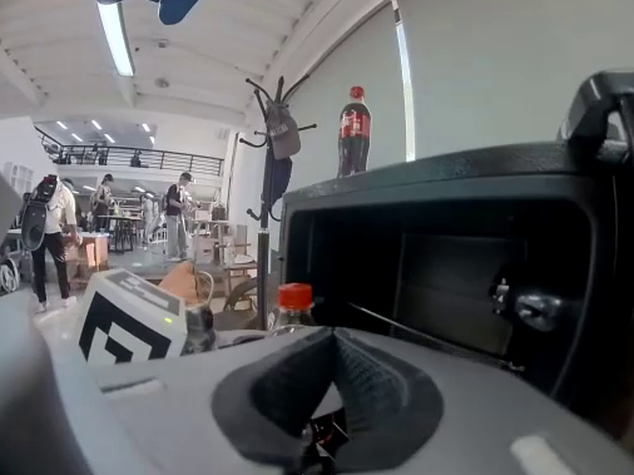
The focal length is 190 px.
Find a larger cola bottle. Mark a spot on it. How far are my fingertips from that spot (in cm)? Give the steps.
Where the fingertips would meet: at (321, 322), depth ≈ 10.7 cm
Larger cola bottle: at (355, 132), depth ≈ 31.3 cm
Forward = object depth − fingertip depth = 31.3 − 10.7 = 20.6 cm
Right of the fingertips ≈ 4.6 cm
Down from the fingertips ≈ -23.5 cm
Straight-line distance = √(forward² + right² + down²) = √(20.6² + 4.6² + (-23.5)²) = 31.6 cm
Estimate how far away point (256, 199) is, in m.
2.043
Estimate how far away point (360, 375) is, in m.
0.079
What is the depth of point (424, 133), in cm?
68.1
